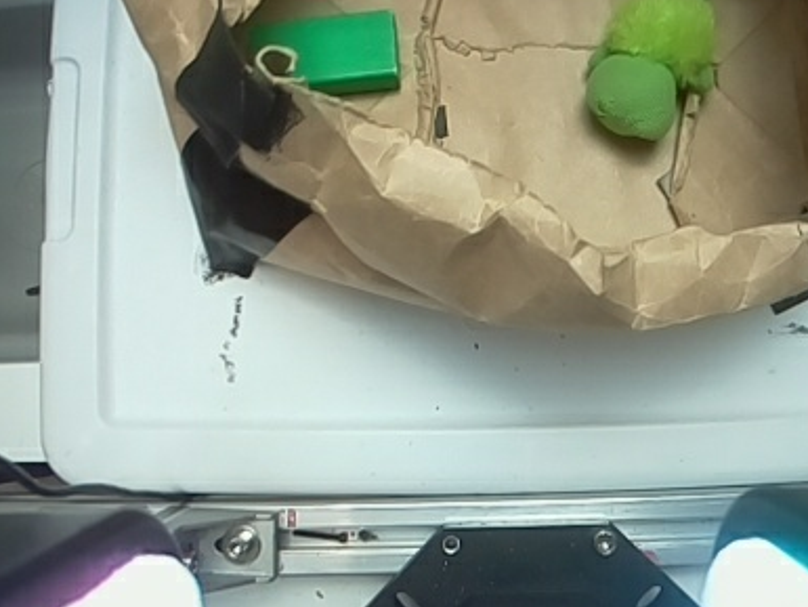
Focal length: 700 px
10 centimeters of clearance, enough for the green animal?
Yes
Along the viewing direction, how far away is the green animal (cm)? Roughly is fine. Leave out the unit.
27
